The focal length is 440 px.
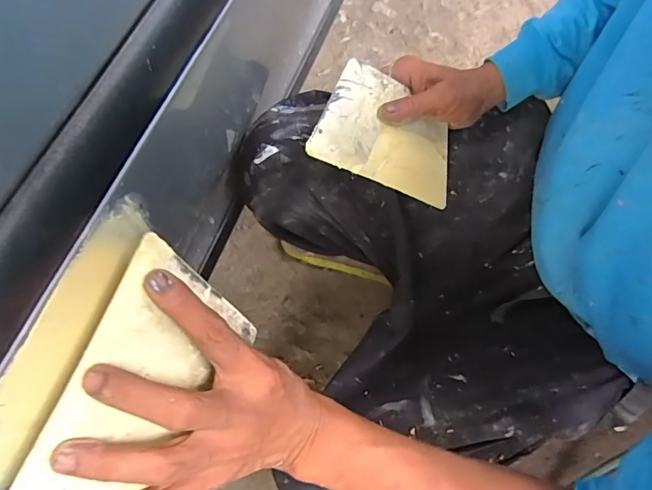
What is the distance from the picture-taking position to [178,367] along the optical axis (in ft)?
0.83

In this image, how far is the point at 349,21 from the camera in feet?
3.06

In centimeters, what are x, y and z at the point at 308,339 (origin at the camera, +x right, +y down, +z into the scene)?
(-2.6, 15.6, 73.5)

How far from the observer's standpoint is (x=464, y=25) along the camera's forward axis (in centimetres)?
93.3

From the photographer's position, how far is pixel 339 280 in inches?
29.25

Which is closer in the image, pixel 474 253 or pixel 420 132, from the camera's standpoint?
pixel 420 132

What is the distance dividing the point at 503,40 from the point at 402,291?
0.72 meters

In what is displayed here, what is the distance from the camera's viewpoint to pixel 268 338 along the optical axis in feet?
2.42

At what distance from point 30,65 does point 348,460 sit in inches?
21.55

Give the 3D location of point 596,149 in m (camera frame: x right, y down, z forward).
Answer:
(0.225, -0.079, 0.348)

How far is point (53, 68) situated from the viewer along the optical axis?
0.55m

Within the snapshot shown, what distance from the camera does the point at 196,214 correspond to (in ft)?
1.43

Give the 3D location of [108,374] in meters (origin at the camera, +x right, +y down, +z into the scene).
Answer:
(-0.101, 0.060, 0.216)

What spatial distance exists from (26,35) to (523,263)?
60.9cm

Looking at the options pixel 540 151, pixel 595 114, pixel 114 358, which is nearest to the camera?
pixel 114 358

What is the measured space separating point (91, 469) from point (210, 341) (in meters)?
0.08

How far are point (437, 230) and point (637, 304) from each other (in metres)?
0.20

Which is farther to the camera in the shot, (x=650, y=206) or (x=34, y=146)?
(x=34, y=146)

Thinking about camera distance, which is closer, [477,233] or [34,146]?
[477,233]

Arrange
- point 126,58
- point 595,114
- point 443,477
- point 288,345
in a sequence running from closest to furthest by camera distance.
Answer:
point 126,58, point 443,477, point 595,114, point 288,345

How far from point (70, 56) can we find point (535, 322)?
62.2cm

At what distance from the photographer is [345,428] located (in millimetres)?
310

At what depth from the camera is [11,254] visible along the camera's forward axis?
0.578 ft
